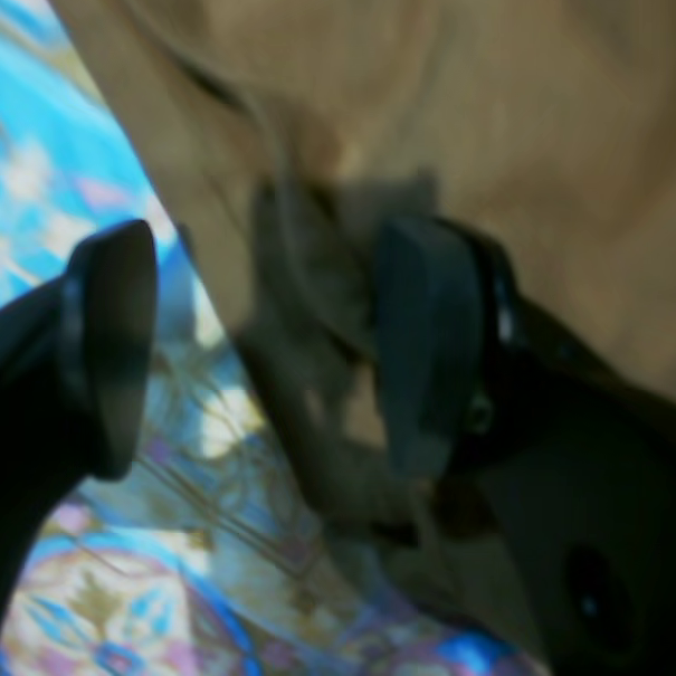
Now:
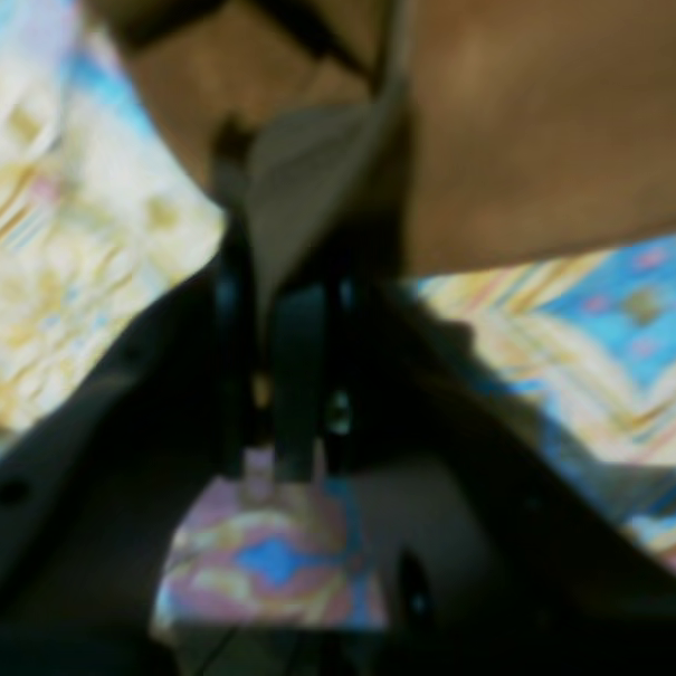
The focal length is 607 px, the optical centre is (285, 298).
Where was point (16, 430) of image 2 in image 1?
[215, 545]
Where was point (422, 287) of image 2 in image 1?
hidden
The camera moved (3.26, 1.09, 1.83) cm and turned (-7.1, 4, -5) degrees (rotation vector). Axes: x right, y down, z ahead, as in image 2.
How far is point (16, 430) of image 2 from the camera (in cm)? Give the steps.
In image 1: (215, 545)
Lens distortion: small
Without the rotation = (215, 545) rotated by (7.1, -4, 5) degrees = (158, 455)
Parallax in x = 158 − 16 = 142 px
Pixels from centre = 158 − 285 = -127 px
Depth = (focal length × move right − pixels from centre × move ahead) ÷ parallax = (607 × 3.26 − (-127) × 1.83) ÷ 142 = (1978.82 − (-232.41)) ÷ 142 = 2211.23 ÷ 142 = 15.6 cm
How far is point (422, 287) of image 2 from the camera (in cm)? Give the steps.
In image 1: hidden, so can't triangulate
Depth ≈ 12.2 cm
